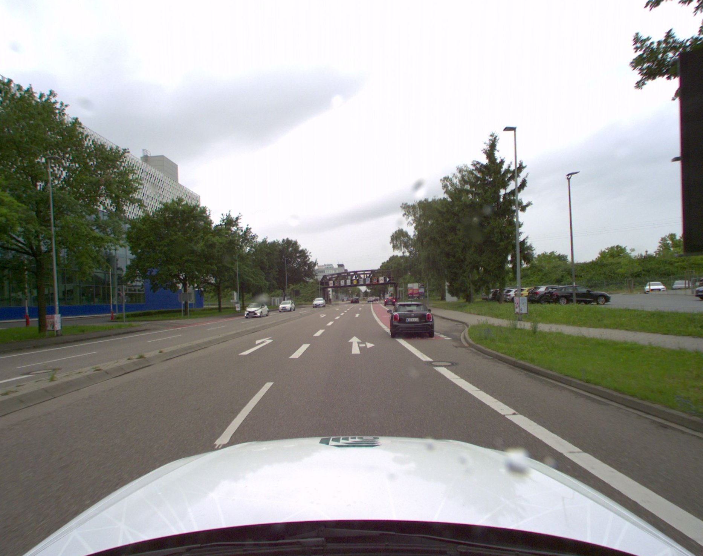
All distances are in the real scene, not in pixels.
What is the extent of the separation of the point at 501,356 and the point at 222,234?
40.4 m

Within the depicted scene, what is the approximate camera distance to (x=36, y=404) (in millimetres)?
5402

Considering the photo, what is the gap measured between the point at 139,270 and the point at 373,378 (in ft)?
138

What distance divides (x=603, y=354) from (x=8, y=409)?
36.0 ft

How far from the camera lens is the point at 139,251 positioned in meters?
40.9

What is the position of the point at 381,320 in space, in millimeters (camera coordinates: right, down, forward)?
(1961, 2838, 24282)

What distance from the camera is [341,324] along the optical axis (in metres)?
21.1

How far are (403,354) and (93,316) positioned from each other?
203ft

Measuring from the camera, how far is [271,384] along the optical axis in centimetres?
637

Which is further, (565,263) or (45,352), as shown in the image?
(565,263)

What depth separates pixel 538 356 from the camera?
8184 millimetres

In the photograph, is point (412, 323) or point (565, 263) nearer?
point (412, 323)

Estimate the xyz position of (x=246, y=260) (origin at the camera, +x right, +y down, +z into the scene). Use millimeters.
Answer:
(-15961, -2602, 55485)

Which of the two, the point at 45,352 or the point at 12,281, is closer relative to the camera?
the point at 45,352

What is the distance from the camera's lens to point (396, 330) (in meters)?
13.6

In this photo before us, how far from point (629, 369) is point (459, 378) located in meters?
2.87

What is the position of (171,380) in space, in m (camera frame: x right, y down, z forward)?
(-3.48, 1.95, 6.91)

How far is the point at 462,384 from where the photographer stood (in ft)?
20.7

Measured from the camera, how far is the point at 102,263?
27.7m

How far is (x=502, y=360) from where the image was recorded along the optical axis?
873 centimetres

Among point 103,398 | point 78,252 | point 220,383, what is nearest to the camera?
point 103,398

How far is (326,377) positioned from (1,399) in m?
4.98

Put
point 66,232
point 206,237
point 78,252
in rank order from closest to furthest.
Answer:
point 78,252
point 66,232
point 206,237
